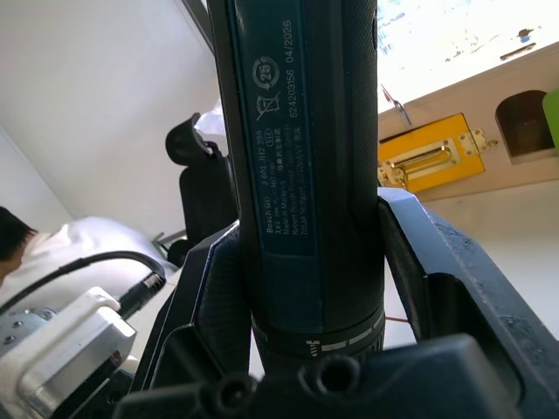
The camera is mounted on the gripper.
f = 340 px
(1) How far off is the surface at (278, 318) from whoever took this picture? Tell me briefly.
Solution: 3.2 in, roughly.
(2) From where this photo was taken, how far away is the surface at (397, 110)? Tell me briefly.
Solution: It's about 14.4 in away.
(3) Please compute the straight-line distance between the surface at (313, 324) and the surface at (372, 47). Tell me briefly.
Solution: About 2.4 in.
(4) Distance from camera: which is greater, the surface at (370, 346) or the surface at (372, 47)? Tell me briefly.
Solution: The farther one is the surface at (370, 346).
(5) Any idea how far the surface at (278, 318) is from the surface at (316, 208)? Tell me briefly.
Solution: Roughly 1.2 in in a straight line.
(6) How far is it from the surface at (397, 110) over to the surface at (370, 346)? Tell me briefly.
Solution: Roughly 12.9 in.
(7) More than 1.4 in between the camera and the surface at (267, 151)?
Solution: yes
